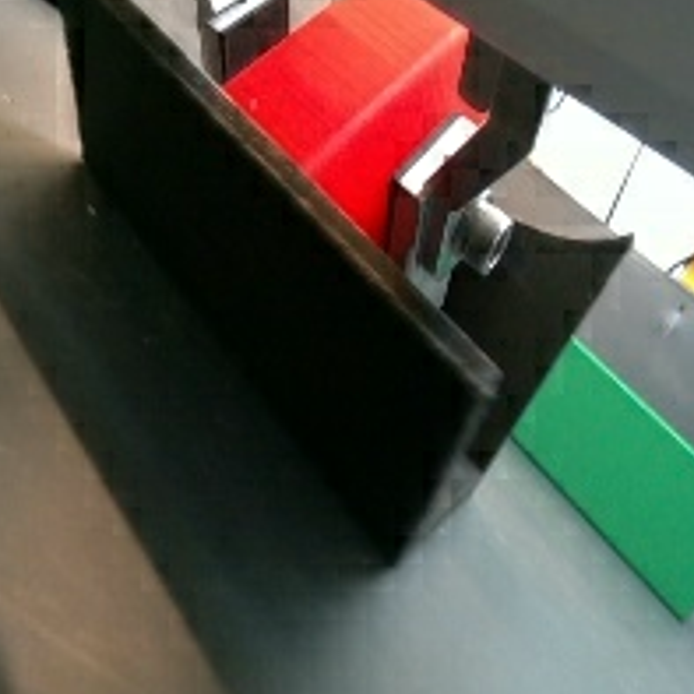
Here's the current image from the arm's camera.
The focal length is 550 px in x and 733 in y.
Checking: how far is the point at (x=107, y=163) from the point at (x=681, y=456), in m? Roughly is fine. Approx. 0.26 metres
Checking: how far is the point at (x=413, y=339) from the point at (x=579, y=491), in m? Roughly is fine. Approx. 0.24 metres
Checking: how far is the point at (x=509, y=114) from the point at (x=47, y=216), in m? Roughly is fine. Approx. 0.09 metres
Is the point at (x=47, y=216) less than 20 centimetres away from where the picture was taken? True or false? True
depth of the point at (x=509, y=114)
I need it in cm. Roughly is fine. Approx. 9 centimetres
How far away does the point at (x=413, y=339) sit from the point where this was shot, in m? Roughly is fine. Approx. 0.08 metres
